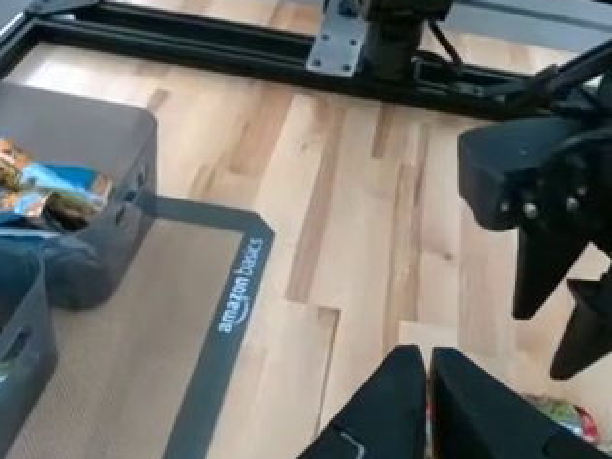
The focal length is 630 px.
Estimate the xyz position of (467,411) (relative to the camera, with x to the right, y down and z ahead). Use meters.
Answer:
(0.020, 0.023, 0.076)

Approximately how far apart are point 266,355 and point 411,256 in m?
0.148

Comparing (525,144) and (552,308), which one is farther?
(552,308)

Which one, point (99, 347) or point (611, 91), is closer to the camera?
point (611, 91)

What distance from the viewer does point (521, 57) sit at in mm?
727

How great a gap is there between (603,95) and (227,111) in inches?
15.90

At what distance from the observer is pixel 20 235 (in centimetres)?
44.0

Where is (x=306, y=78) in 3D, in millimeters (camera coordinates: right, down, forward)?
(3, -154, 655)

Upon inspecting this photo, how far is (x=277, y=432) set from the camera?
387 millimetres

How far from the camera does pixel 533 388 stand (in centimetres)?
41.7

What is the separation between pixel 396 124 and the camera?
2.049ft

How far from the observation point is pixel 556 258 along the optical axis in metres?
0.355

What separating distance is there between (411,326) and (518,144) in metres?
0.202

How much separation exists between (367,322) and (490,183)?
20.5 centimetres

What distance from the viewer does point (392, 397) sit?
3.19 inches

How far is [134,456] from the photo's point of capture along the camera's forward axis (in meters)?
0.373

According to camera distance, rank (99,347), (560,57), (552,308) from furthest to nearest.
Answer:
(560,57) → (552,308) → (99,347)

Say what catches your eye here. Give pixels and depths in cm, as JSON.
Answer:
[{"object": "mat", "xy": [235, 297], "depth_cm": 46.2}]
